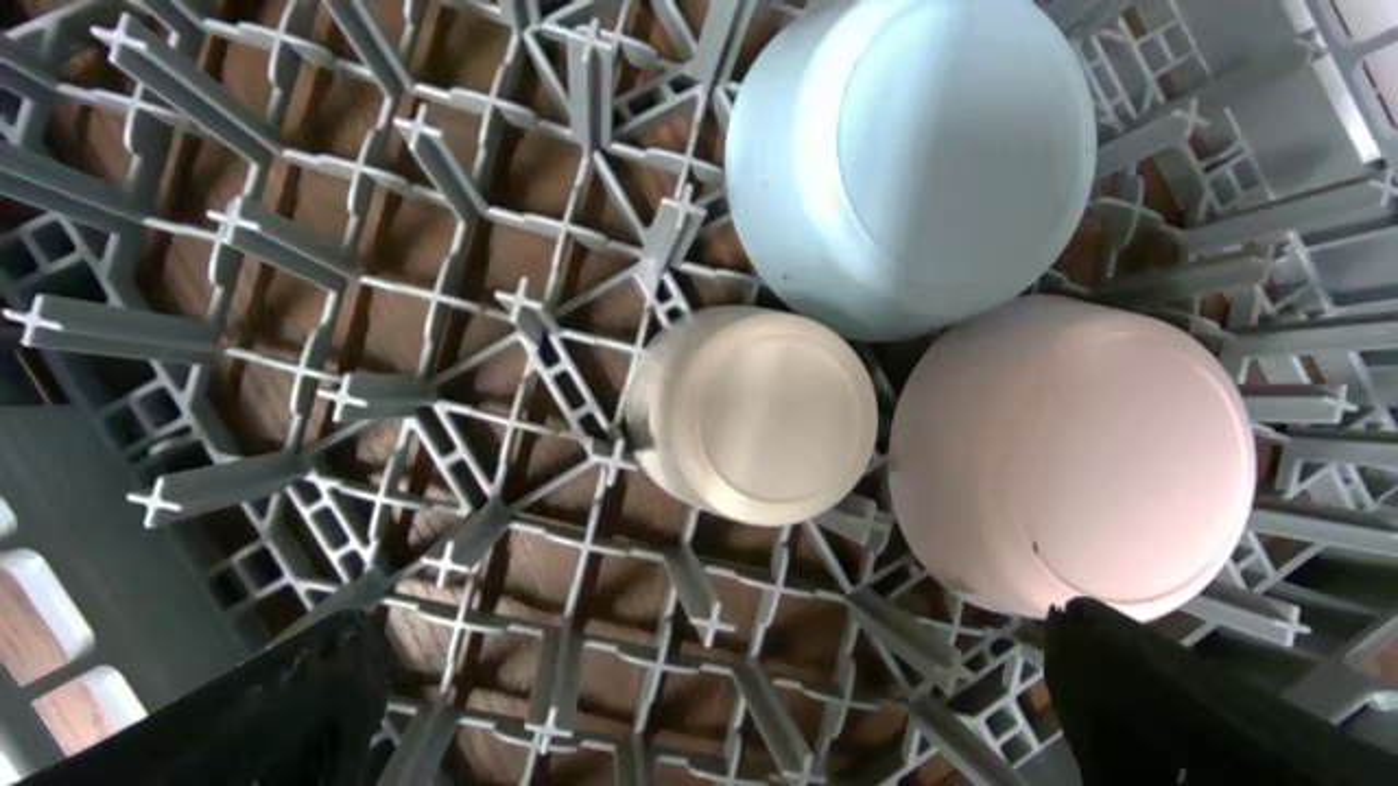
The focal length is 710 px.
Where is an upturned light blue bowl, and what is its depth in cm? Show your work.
Pixel: (907, 151)
Endpoints: (726, 170), (1095, 170)
Apparent span = 1095 - 726 = 369 px
True span ≈ 11.3 cm
Distance from the camera = focal length * true span / apparent span = 710 * 11.3 / 369 = 21.7 cm
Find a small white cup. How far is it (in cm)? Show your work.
Pixel: (752, 415)
Endpoints: (718, 513), (785, 312)
Apparent span = sqrt((785 - 718)^2 + (513 - 312)^2) = 212 px
True span ≈ 5.6 cm
Distance from the camera = focal length * true span / apparent span = 710 * 5.6 / 212 = 18.8 cm
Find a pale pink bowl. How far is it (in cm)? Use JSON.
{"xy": [1069, 446], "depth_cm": 21.4}
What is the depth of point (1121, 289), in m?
0.283
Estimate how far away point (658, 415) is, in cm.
19.1
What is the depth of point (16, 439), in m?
0.218
